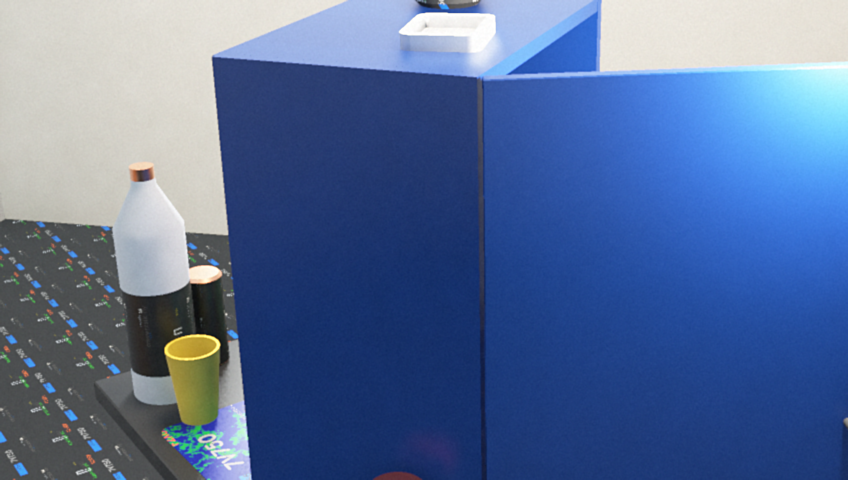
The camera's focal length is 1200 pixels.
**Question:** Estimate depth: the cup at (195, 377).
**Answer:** 147 centimeters, roughly.

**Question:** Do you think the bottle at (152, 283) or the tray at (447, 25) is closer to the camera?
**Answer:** The tray is closer to the camera.

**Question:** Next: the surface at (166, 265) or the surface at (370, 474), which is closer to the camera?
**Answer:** It's the surface at (370, 474).

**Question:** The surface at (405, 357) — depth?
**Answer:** About 109 centimeters.

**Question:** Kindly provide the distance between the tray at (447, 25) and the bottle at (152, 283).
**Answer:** 57 centimeters or so.

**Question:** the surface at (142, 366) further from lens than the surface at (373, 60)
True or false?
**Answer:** true

